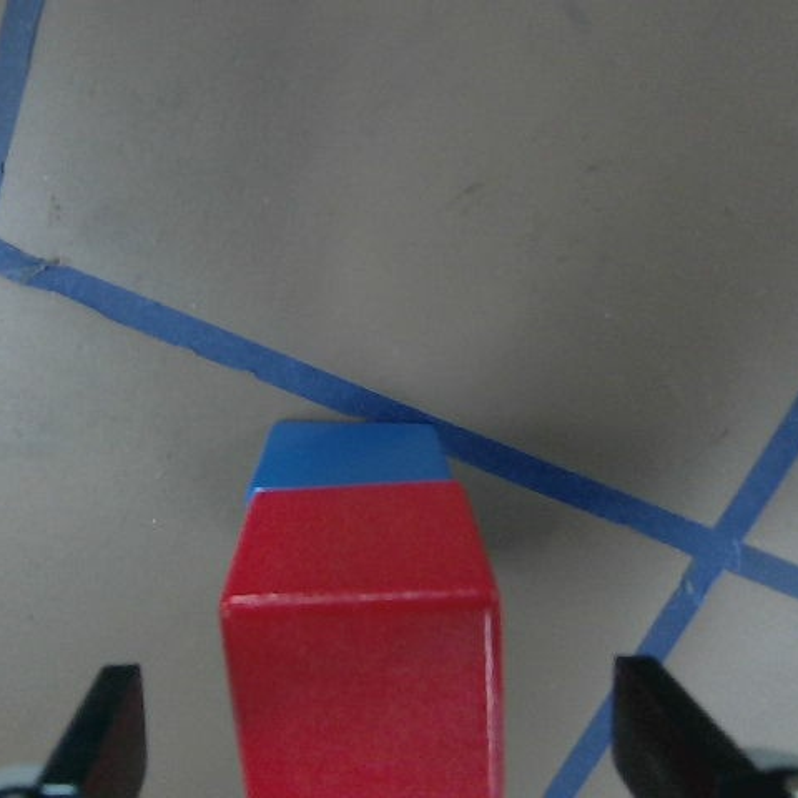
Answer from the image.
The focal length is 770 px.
Q1. Tell me which way, left or right, the TCP should go for the blue block seen at (306, 453).
A1. left

Q2. How far is the red block seen at (363, 615) displaced sideways from the gripper fingers, in millimetres?
A2. left by 3 millimetres

Q3. Distance the end effector must still advance to draw even with the blue block seen at (306, 453), in millimetres?
A3. 47 millimetres

